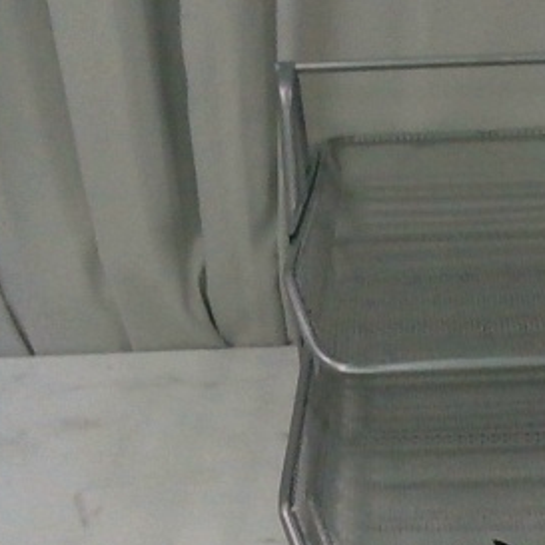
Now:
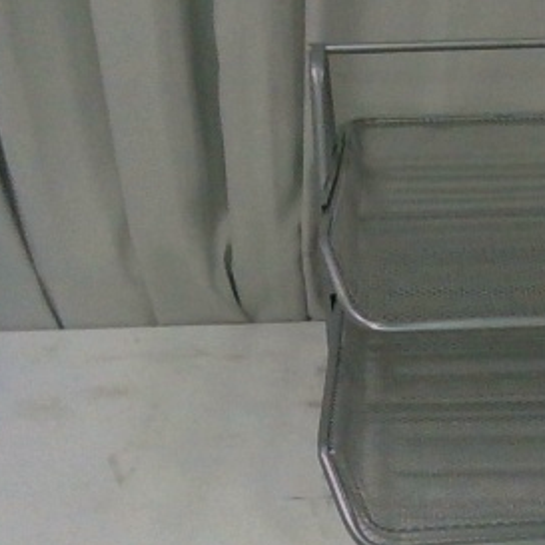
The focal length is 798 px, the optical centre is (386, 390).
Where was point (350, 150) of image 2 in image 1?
[325, 171]
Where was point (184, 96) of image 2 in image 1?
[152, 116]
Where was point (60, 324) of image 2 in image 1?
[31, 350]
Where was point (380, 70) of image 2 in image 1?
[357, 87]
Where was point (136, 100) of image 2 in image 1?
[102, 121]
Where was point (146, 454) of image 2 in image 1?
[113, 492]
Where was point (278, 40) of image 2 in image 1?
[249, 57]
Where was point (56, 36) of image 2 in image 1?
[17, 55]
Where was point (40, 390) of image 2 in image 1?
[6, 422]
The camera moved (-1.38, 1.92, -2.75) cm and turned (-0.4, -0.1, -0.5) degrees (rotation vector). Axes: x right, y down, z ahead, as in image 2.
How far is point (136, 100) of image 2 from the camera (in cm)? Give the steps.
Match in image 1: (102, 121)
Lens distortion: small
With the camera's turn undone = (102, 121) rotated by (0.4, 0.1, 0.5) degrees = (105, 112)
Shift in x = 105 - 136 = -31 px
Pixels from centre = 105 - 386 = -281 px
Depth = (focal length * move right - pixels from centre * move ahead) / shift = (798 * (-1.38) - (-281) * (-2.75)) / (-31) = (-1101.24 - 772.75) / (-31) = -1873.99 / (-31) = 60.5 cm
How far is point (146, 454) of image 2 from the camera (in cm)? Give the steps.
Match in image 1: (113, 492)
Lens distortion: small
With the camera's turn undone = (113, 492) rotated by (0.4, 0.1, 0.5) degrees = (114, 484)
Shift in x = 114 - 146 = -32 px
Pixels from centre = 114 - 386 = -272 px
Depth = (focal length * move right - pixels from centre * move ahead) / shift = (798 * (-1.38) - (-272) * (-2.75)) / (-32) = (-1101.24 - 748) / (-32) = -1849.24 / (-32) = 57.8 cm
